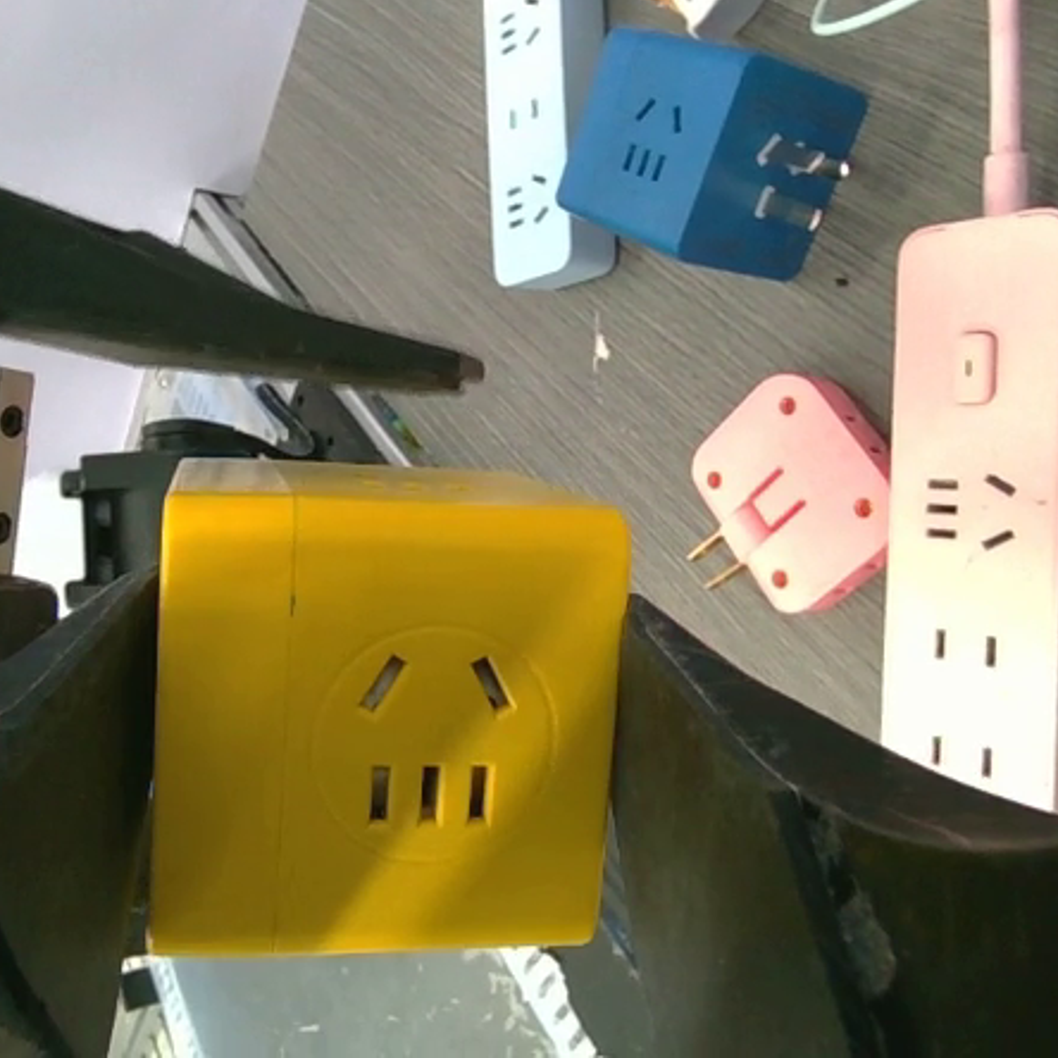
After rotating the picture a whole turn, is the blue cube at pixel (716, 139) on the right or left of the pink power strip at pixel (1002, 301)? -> Left
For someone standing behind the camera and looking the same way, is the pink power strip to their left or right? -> Right
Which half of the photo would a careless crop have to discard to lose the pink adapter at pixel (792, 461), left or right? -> Right
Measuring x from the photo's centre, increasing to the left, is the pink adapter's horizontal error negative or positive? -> Negative
